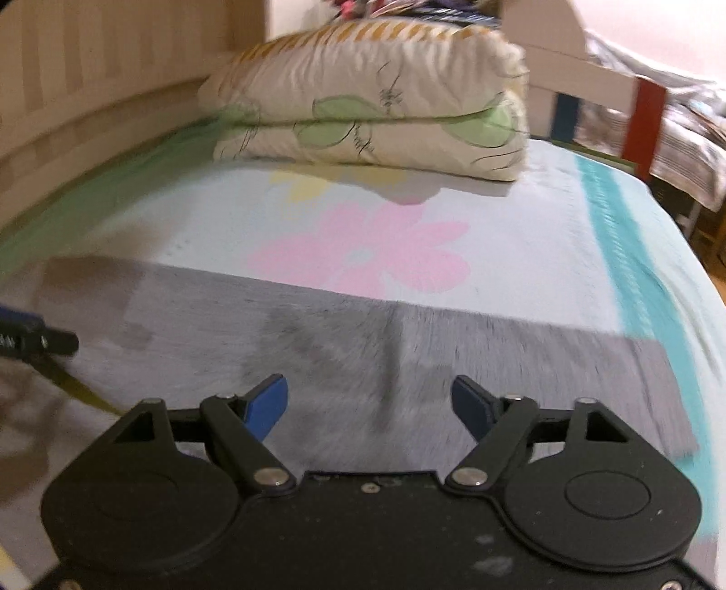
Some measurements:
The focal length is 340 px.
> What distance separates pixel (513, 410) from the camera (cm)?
Pixel (513, 410) sits 8.2 centimeters from the camera.
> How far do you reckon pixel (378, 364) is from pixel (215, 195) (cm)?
A string stretched from pixel (378, 364) to pixel (215, 195) would measure 43.4 centimeters.
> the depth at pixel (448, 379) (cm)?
Pixel (448, 379) has a depth from the camera of 24.8 centimeters.
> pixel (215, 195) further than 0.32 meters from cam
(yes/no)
Yes.
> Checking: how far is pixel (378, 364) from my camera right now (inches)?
In camera coordinates, pixel (378, 364) has a depth of 10.2 inches.
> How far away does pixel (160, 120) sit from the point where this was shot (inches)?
From where the picture was taken, pixel (160, 120) is about 28.5 inches away.
